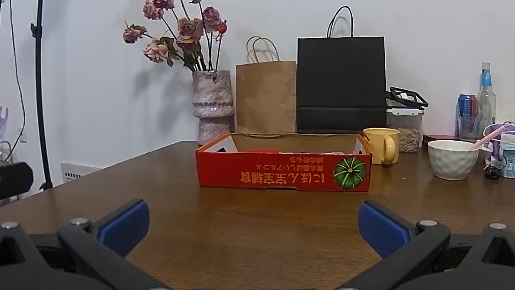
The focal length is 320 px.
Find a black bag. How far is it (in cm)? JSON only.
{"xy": [342, 78], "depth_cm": 86.2}
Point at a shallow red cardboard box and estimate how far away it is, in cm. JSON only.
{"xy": [306, 162], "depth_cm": 56.2}
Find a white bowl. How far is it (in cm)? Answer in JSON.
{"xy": [453, 160], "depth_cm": 55.0}
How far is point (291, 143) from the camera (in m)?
0.79
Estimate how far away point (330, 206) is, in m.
0.49
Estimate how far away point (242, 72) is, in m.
1.02
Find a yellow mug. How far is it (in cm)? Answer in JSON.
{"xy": [383, 139], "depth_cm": 71.6}
